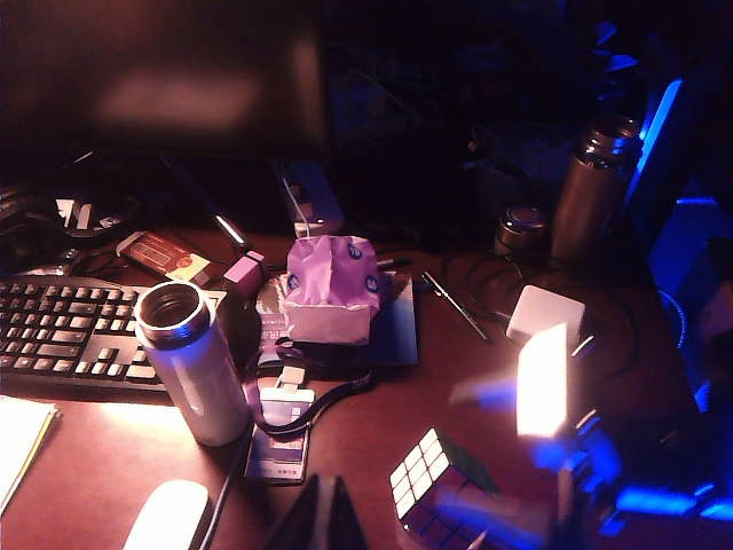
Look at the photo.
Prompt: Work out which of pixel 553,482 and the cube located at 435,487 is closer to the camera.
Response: the cube located at 435,487

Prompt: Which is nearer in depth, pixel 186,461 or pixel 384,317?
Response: pixel 186,461

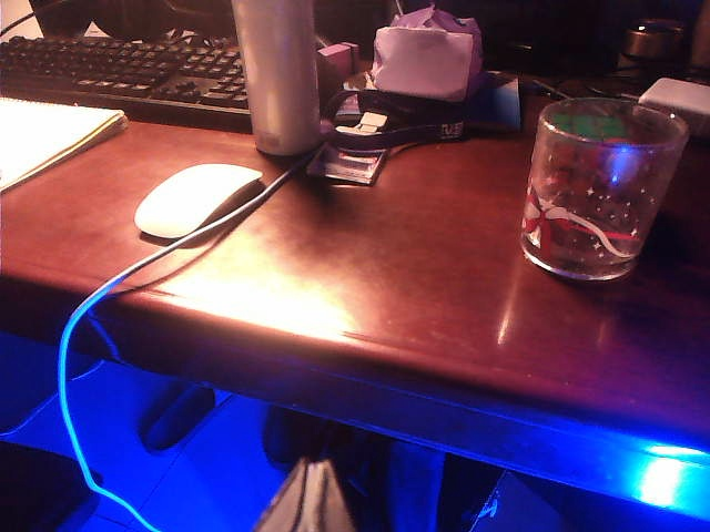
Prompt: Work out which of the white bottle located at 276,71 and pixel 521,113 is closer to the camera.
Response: the white bottle located at 276,71

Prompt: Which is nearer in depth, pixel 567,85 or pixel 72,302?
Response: pixel 72,302

